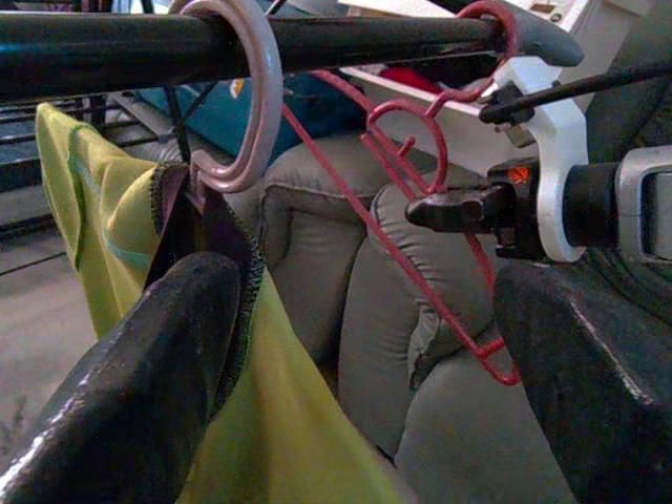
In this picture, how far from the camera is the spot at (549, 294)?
About 3.1 inches.
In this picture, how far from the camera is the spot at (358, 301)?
28.7 inches or so.
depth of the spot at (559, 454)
The spot at (559, 454) sits about 2.9 inches away.
